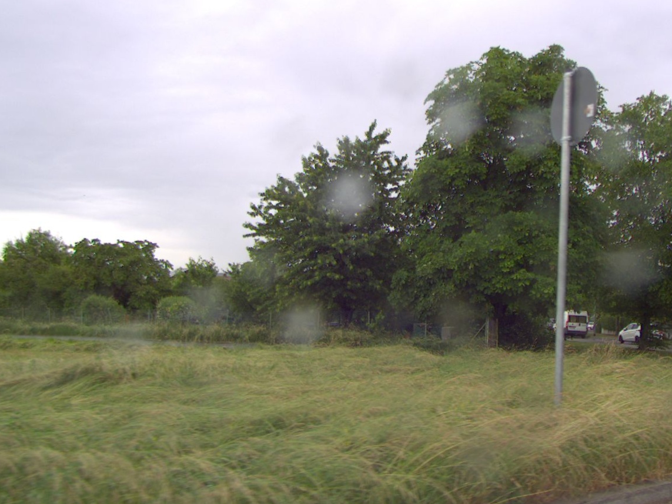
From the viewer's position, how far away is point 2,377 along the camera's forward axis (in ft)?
27.5

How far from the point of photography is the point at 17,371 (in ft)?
28.0

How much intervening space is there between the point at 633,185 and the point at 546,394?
2208cm

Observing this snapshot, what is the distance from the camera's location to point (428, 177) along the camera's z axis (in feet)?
67.0

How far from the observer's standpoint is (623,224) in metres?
25.2

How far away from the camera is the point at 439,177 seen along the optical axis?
64.7ft

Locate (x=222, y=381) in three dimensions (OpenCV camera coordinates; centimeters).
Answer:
(-167, 185, 854)

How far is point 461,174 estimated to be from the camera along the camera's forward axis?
1967 cm

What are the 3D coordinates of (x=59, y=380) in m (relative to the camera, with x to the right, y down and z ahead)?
(-4.05, 1.82, 8.55)

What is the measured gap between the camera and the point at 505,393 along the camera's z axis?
5414 millimetres

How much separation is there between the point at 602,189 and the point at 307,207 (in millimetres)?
13607

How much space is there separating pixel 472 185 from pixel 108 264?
1341 inches

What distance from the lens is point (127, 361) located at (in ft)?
29.9

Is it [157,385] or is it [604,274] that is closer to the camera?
[157,385]

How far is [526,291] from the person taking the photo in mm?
18574

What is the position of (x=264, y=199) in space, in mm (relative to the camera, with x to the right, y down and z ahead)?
(-3246, -2307, 27136)

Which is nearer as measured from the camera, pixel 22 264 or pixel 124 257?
pixel 124 257

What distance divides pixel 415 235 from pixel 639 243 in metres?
9.08

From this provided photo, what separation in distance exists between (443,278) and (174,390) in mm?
12435

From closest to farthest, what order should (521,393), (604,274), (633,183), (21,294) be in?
(521,393), (633,183), (604,274), (21,294)

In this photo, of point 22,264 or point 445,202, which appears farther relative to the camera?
point 22,264

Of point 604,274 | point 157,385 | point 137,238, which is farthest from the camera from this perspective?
point 137,238

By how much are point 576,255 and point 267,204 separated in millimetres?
13207
